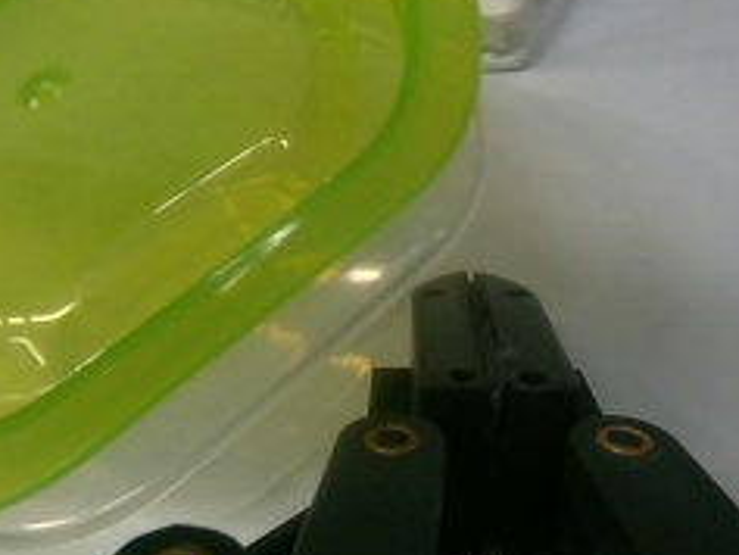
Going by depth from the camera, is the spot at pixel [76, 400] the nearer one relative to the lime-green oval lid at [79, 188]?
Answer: Yes
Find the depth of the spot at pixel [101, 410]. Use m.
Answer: About 0.096 m
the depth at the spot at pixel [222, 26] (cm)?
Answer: About 17.6 cm
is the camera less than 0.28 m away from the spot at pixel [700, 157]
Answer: Yes
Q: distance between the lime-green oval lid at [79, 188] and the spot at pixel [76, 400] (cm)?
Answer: About 7.5 cm
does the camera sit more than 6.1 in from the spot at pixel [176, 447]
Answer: No
